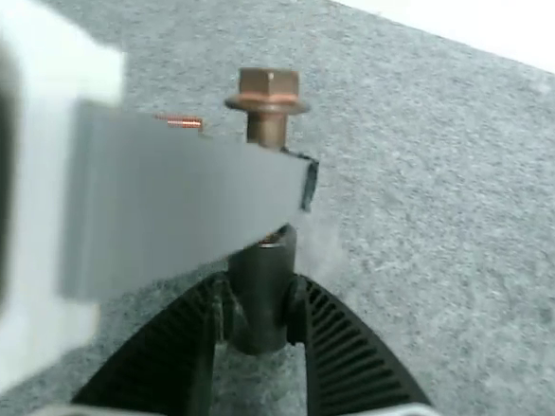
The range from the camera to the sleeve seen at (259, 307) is 12 cm.
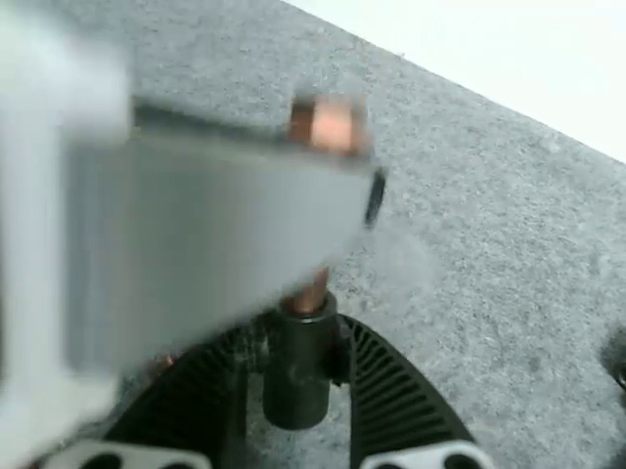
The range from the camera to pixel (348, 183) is 8 cm.
